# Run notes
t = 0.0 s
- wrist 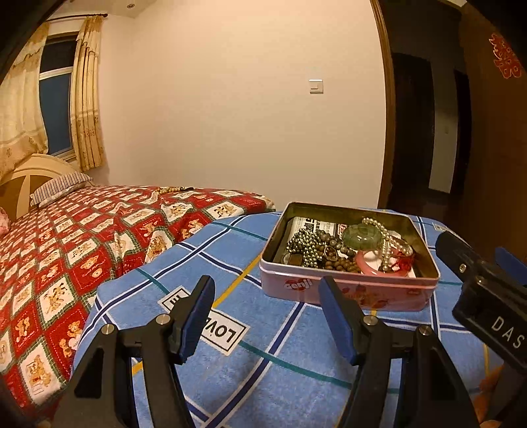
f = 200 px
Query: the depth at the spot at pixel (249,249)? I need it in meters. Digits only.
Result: 0.287
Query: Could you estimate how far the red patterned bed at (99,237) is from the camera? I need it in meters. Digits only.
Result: 0.328
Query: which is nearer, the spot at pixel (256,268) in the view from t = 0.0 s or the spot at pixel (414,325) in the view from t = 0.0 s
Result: spot at pixel (414,325) in the view from t = 0.0 s
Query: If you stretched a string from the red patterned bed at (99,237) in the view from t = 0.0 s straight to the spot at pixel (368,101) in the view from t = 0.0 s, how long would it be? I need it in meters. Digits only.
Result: 1.407
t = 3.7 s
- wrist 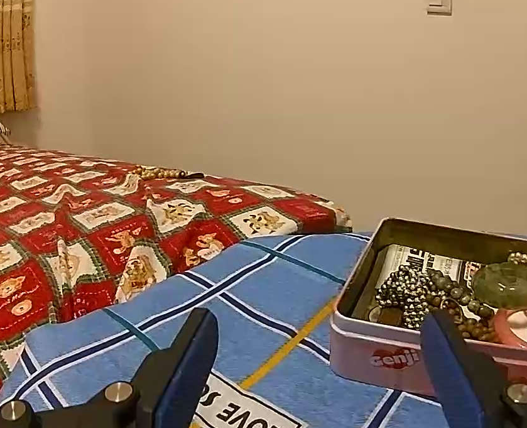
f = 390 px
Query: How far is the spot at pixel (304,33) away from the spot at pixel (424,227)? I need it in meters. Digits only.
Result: 1.262
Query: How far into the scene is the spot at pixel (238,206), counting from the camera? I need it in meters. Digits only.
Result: 0.530
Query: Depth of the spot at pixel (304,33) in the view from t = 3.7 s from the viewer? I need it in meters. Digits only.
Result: 1.368
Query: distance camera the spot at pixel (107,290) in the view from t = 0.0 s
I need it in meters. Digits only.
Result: 0.180
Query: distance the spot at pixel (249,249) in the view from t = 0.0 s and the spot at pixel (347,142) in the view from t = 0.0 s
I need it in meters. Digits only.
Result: 1.146
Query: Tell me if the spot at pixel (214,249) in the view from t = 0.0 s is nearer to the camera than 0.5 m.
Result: yep
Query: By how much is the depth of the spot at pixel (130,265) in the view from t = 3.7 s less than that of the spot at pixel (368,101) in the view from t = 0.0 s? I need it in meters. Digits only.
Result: 0.590
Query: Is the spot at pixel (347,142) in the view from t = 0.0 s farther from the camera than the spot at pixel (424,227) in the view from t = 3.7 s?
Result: yep
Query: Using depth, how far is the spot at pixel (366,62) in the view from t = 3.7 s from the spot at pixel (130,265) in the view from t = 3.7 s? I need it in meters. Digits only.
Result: 1.202
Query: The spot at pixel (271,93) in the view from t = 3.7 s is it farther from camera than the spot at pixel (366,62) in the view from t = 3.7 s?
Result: yep
